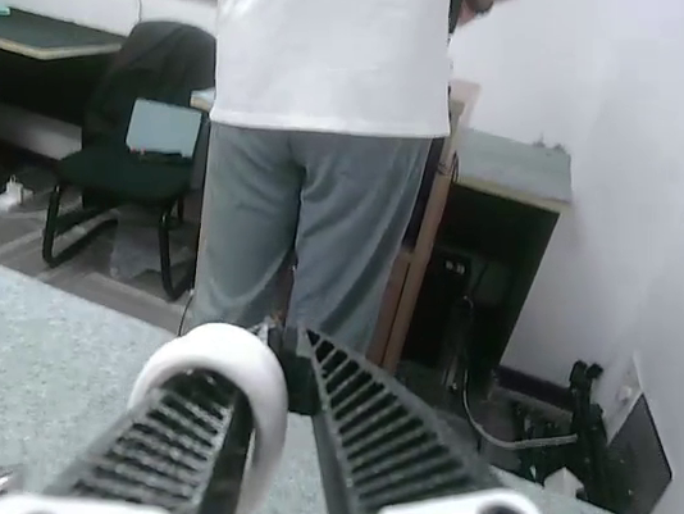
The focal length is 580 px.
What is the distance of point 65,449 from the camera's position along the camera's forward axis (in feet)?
1.62

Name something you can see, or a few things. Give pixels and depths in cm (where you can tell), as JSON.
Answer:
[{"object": "strap", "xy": [222, 344]}, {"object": "black chair", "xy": [113, 172], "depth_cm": 172.6}, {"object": "person", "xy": [317, 104], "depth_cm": 78.6}]

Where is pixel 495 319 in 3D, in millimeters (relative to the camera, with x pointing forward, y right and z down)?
(1615, 419, 171)

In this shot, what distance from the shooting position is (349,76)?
2.513ft

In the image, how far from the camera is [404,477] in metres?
0.09

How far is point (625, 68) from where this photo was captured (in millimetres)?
1411

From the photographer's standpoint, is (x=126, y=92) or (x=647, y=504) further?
(x=126, y=92)

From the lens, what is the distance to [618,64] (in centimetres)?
141.8

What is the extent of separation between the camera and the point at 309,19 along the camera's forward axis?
748mm

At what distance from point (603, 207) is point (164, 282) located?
1278 mm

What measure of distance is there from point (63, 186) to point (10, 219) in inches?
18.10

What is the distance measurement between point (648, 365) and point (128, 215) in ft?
5.37

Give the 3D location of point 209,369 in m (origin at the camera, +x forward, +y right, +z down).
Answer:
(0.110, -0.025, 0.021)

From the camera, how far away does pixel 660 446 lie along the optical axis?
1167 mm

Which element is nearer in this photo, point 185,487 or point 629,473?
point 185,487

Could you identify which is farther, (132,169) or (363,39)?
(132,169)

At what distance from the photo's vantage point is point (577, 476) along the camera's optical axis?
1.36 m

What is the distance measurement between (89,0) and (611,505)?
216.6 cm
